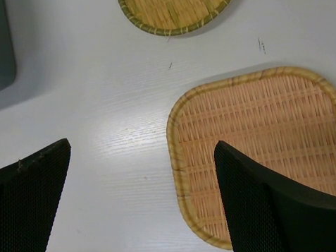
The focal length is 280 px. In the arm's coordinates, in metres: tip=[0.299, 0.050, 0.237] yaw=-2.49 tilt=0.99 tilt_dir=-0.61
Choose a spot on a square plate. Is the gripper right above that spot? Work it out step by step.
Square plate: pixel (265, 147)
Spot straight below the gripper: (218, 134)
Offset right in the picture ≈ 0.054 m
Offset up in the picture ≈ -0.015 m
Picture right, in the arm's axes = (cos(yaw), sin(yaw)) = (cos(-2.49), sin(-2.49)) = (-0.795, -0.606)
Picture up, in the arm's axes = (-sin(yaw), cos(yaw)) = (0.606, -0.795)
Move = offset right · picture right + offset up · picture up = 0.054 · (-0.795, -0.606) + (-0.015) · (0.606, -0.795) = (-0.052, -0.021) m
Goal = tip + move = (0.299, 0.050) + (-0.052, -0.021) = (0.247, 0.029) m
Distance to move = √((-0.052)² + (-0.021)²) = 0.056 m
Lined up (within 0.02 m)? 0.056 ≥ 0.02, so no
